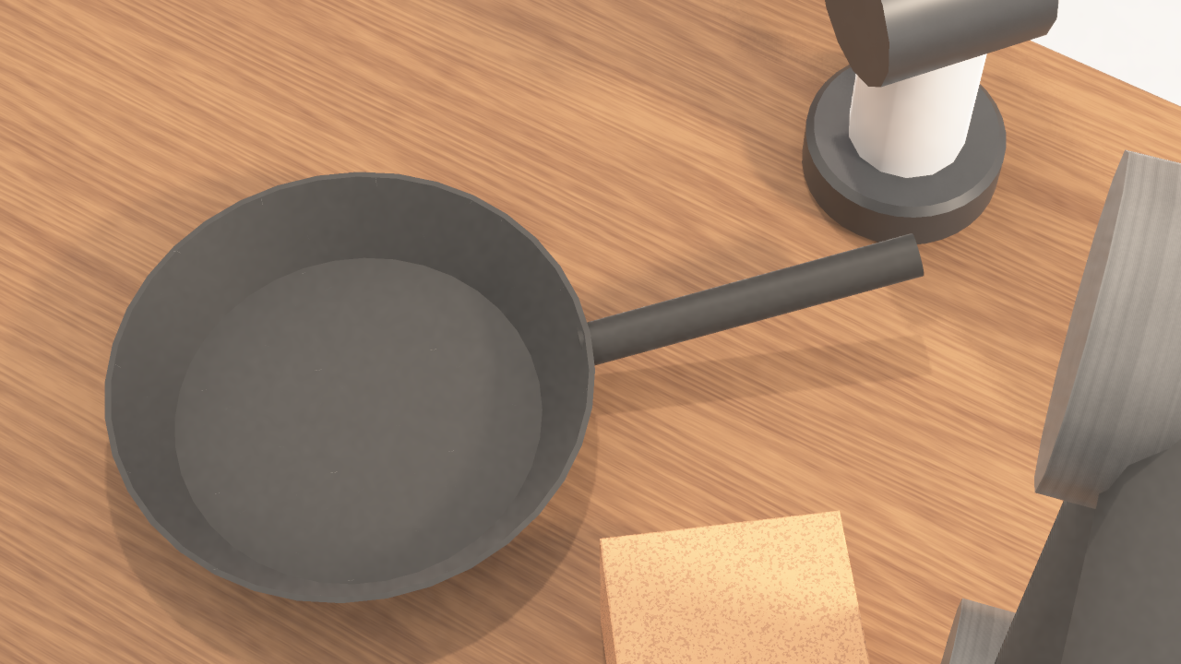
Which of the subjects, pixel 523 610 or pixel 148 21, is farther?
pixel 148 21

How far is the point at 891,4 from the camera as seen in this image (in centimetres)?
99.5

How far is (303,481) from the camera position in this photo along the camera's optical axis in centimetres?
108.1

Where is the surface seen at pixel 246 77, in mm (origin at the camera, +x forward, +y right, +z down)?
(1210, -191, -142)

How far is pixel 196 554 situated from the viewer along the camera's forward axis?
3.340ft

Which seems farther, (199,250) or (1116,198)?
(199,250)

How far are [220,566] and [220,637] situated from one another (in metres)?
0.045

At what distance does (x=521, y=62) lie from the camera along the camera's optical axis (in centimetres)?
121.4

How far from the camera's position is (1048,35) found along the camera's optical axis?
6.468ft

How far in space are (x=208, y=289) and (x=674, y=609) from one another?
0.323m

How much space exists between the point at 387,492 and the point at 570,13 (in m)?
0.315

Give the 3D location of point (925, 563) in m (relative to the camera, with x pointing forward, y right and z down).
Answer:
(1.061, 0.164, 0.113)

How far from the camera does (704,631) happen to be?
941 millimetres

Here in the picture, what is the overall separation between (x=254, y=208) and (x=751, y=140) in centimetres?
27.3

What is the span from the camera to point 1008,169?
1175 mm

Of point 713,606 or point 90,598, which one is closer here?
point 713,606

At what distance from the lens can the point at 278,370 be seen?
1.113 metres
